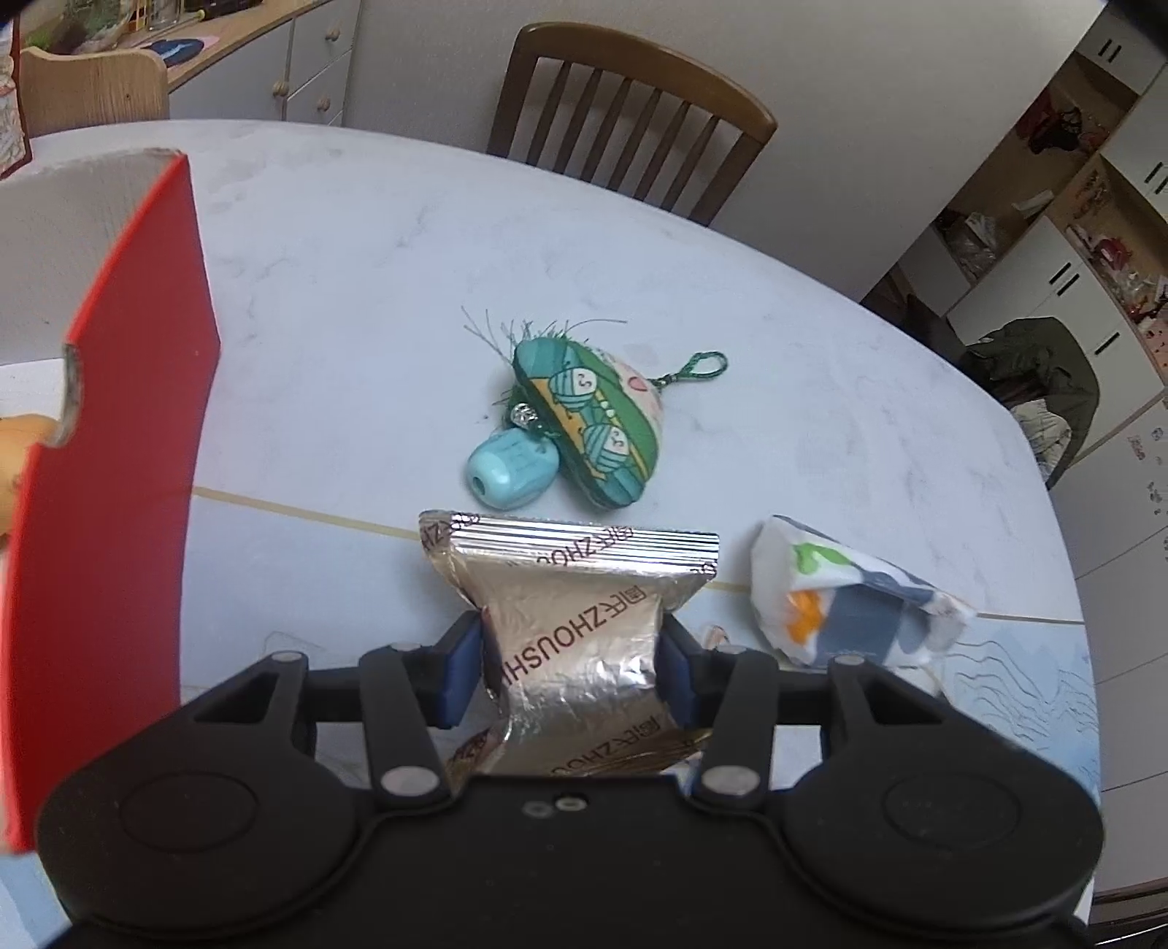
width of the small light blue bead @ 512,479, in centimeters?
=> Best guess: 3.8 cm.
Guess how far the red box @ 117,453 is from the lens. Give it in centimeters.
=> The red box @ 117,453 sits about 11.2 cm away.
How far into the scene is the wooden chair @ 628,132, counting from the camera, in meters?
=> I'd estimate 0.792 m.
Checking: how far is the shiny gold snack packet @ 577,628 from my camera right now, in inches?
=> That's 5.4 in.
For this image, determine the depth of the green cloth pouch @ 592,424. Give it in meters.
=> Looks like 0.212 m.
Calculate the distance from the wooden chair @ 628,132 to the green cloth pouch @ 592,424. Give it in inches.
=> Estimated: 33.3 in.
